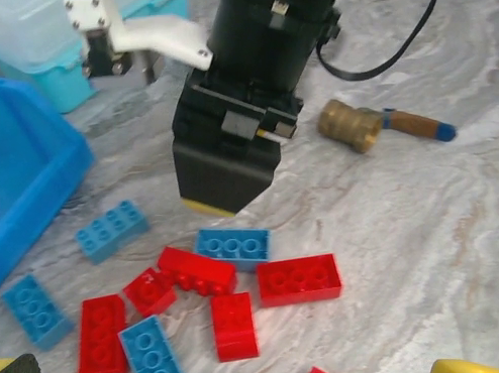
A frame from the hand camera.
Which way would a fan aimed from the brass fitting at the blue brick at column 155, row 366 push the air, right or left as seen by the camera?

left

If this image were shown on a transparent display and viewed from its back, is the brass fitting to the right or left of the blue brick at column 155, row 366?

left

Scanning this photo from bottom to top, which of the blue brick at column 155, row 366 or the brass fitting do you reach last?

the brass fitting

